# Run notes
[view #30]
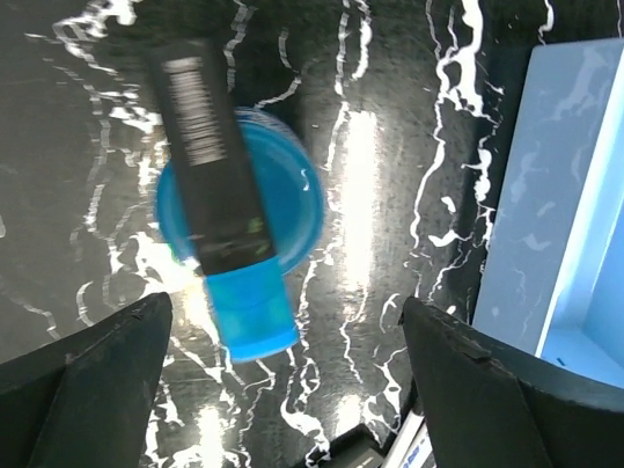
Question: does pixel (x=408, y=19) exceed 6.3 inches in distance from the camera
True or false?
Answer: true

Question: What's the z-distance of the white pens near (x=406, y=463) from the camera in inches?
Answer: 12.3

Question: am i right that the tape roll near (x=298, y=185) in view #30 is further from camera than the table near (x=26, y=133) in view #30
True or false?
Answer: false

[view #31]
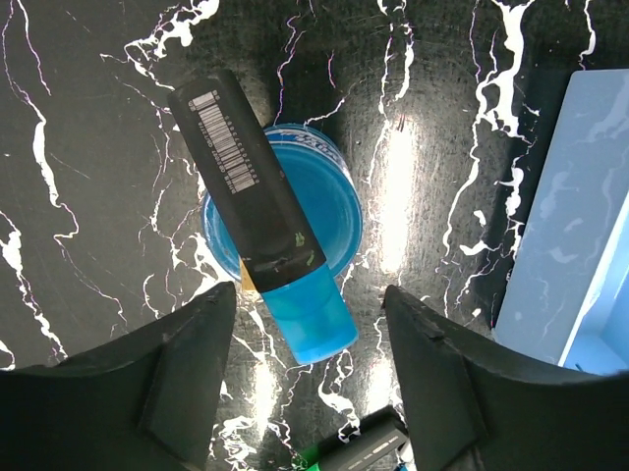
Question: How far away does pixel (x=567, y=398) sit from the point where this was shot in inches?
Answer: 1.8

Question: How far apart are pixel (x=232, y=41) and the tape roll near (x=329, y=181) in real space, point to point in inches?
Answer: 3.9

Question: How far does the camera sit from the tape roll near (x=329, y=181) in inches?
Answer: 5.9

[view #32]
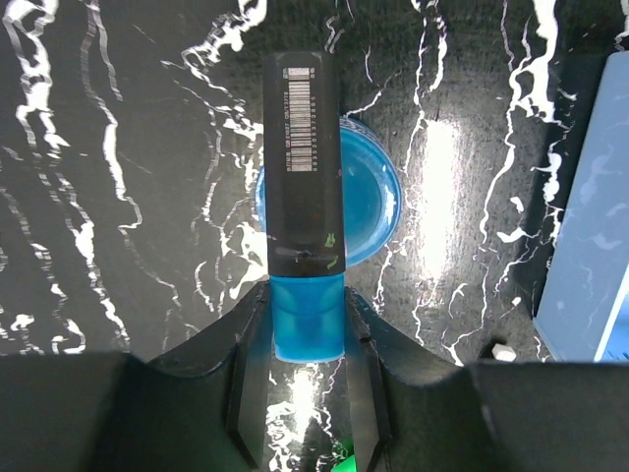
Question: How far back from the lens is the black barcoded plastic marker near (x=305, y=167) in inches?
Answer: 4.9

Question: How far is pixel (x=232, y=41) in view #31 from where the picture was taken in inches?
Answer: 7.4

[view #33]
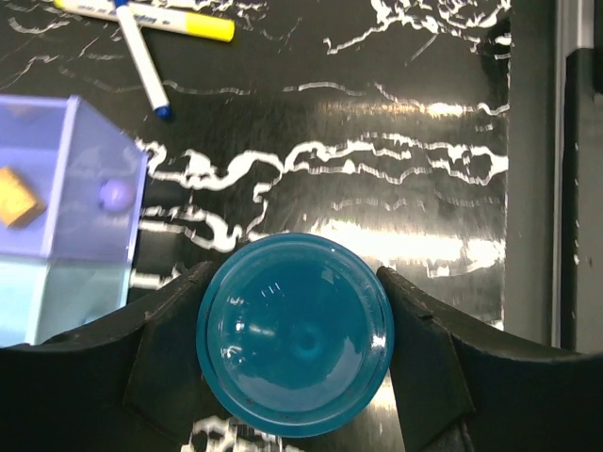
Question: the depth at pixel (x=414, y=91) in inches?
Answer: 9.5

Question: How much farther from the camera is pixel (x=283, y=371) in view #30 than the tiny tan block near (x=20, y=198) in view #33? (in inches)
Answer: 2.4

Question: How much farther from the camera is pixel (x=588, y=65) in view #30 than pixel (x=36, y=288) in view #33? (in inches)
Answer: 1.0

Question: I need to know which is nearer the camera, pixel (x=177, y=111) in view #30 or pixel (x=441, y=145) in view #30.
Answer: pixel (x=177, y=111) in view #30

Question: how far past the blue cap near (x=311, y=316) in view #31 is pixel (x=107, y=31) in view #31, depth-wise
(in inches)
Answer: 1.8

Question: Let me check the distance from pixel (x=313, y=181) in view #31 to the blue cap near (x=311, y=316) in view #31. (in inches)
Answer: 2.0

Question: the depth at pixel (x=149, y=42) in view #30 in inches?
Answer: 8.2

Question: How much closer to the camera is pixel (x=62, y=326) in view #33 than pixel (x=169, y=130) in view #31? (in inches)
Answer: 1.3

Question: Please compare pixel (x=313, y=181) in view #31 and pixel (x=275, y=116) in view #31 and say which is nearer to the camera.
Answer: pixel (x=313, y=181) in view #31

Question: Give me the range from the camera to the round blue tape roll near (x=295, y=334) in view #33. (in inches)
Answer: 4.7

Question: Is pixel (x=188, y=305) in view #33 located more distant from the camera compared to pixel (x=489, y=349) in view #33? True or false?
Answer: true

